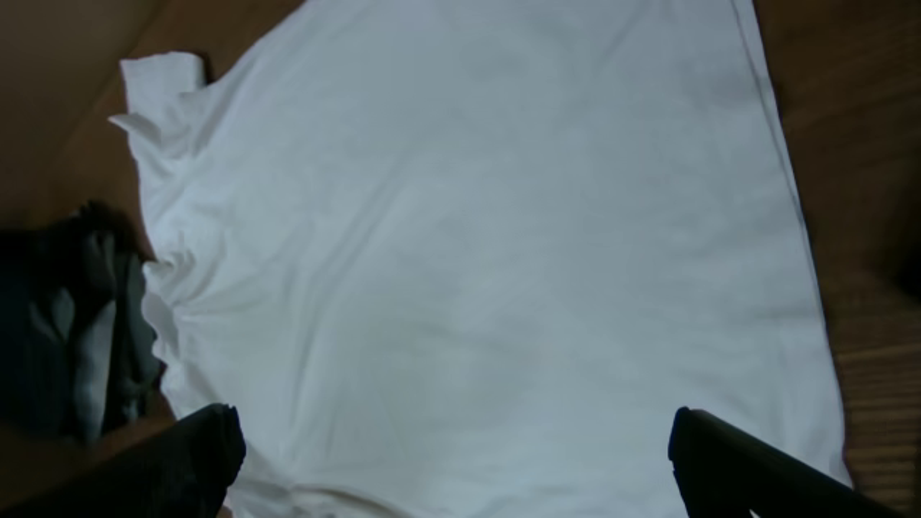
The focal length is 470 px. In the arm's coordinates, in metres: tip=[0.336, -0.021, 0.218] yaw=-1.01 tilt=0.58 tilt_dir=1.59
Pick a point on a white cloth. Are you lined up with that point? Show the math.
White cloth: pixel (481, 268)
Spot straight below the gripper: (636, 268)
Gap right in the image ≈ -0.110 m
Gap up in the image ≈ -0.010 m
Image right, in the arm's axes = (cos(yaw), sin(yaw)) = (cos(-1.01), sin(-1.01)) = (0.532, -0.847)
Image up, in the arm's axes = (-sin(yaw), cos(yaw)) = (0.847, 0.532)
Move = gap right · image right + gap up · image up = -0.110 · (0.532, -0.847) + (-0.010) · (0.847, 0.532) = (-0.067, 0.088) m
Goal = tip + move = (0.336, -0.021) + (-0.067, 0.088) = (0.269, 0.067) m
Length of the move = √((-0.067)² + 0.088²) = 0.111 m
Lined up (within 0.02 m)? 0.111 ≥ 0.02, so no
